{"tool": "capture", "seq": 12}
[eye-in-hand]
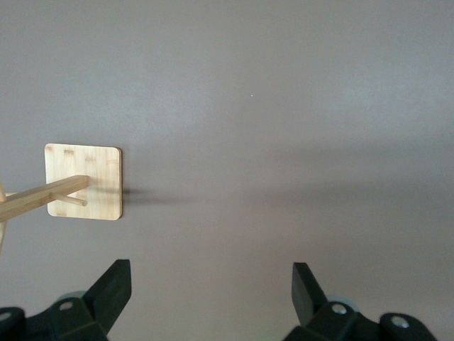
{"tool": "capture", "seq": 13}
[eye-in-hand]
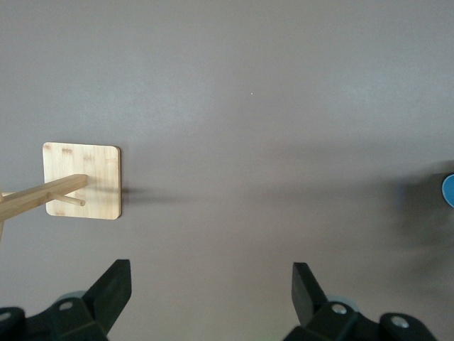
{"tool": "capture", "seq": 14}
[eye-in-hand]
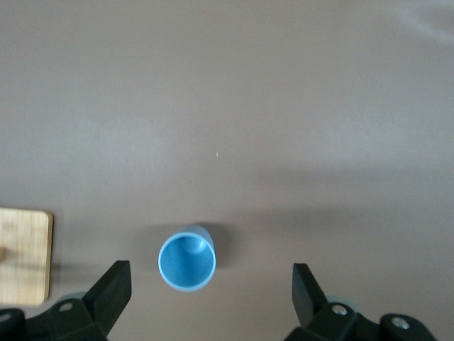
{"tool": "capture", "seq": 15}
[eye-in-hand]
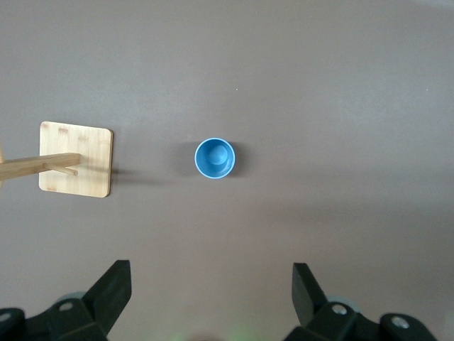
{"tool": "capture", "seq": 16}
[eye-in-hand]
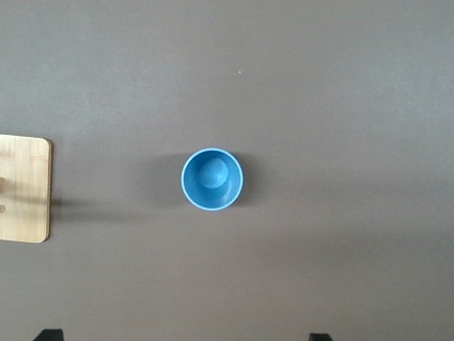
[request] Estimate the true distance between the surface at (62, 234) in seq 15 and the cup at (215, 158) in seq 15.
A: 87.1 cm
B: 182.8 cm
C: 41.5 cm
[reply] C
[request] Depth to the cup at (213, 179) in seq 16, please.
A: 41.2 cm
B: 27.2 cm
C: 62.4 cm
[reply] C
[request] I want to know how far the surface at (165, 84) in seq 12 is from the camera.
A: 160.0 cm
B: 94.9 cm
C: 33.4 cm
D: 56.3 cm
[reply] D
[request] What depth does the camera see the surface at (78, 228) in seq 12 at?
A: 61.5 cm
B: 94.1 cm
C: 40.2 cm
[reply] A
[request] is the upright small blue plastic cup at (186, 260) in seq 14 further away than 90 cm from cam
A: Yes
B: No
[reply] B
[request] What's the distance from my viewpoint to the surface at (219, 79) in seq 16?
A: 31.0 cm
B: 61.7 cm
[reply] B
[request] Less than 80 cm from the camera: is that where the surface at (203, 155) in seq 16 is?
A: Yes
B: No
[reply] A
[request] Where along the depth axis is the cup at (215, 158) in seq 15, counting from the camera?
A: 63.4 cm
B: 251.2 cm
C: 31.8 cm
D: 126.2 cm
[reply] A
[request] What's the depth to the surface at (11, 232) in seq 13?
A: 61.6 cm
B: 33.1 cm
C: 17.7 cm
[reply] A
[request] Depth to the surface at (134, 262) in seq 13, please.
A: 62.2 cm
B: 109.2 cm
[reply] A
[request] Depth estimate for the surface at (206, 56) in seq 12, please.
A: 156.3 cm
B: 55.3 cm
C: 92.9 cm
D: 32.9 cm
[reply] B
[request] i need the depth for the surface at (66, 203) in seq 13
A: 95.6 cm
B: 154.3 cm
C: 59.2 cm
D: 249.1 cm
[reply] C
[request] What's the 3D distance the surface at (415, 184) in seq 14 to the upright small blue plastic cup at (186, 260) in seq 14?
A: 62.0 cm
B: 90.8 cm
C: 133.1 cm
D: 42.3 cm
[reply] D
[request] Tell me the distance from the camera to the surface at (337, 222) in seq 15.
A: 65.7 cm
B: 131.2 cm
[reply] A
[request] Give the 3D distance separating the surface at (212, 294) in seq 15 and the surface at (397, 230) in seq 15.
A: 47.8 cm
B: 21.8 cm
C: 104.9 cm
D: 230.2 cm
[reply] A
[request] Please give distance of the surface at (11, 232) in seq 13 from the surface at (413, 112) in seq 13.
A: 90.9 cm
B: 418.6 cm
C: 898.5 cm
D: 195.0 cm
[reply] A
